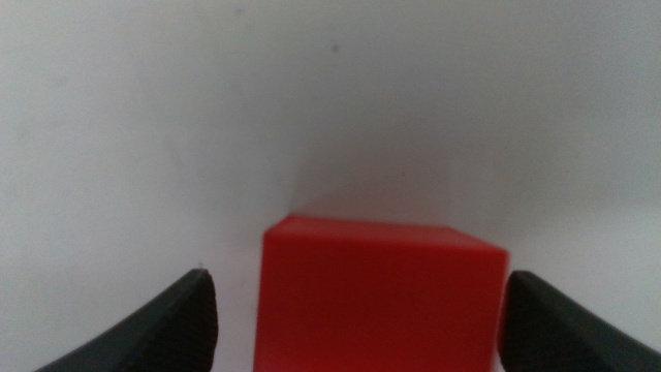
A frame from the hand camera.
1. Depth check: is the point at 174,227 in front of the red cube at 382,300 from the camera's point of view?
no
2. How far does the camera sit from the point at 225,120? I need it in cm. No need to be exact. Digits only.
13
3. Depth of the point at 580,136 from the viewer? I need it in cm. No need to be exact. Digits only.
14
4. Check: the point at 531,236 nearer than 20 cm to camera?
yes
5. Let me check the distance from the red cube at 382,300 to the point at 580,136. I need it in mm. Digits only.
81
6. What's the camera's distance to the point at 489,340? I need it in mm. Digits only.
106
